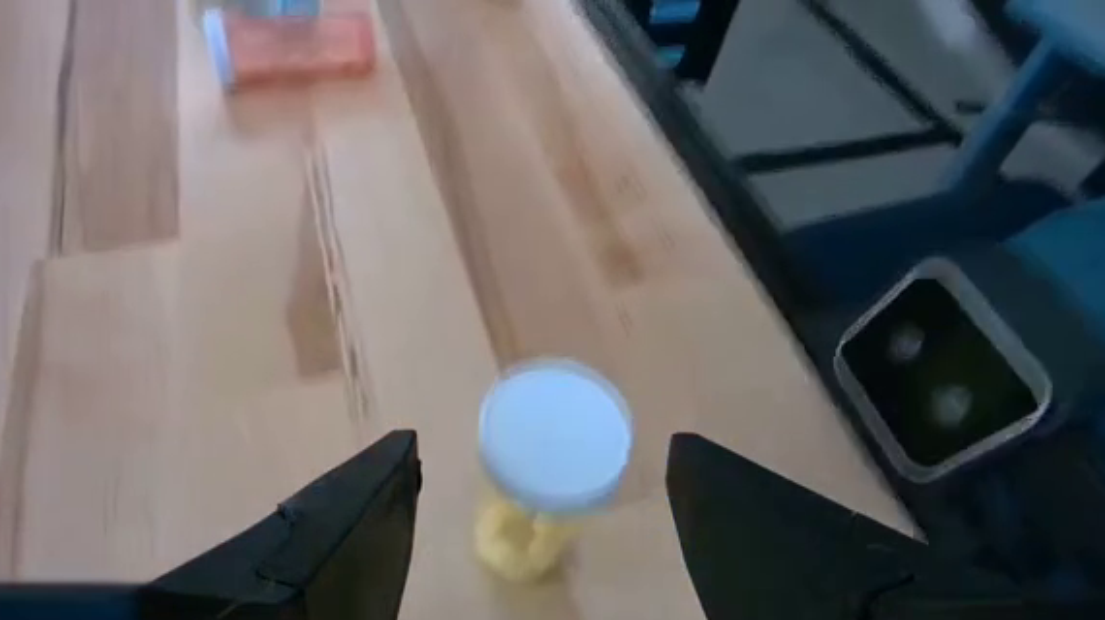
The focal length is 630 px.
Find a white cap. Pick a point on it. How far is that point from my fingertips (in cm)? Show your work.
Where the fingertips would meet: at (556, 463), depth ≈ 11.0 cm
White cap: at (557, 417), depth ≈ 10.5 cm
Ahead = object depth − fingertip depth = 10.5 − 11.0 = -0.5 cm
Right of the fingertips ≈ 0.0 cm
Down from the fingertips ≈ -0.8 cm
Distance = √(ahead² + right² + down²) = √((-0.5)² + 0.0² + (-0.8)²) = 0.9 cm
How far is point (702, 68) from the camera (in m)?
0.56
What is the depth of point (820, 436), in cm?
17.9
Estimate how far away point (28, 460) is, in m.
0.16
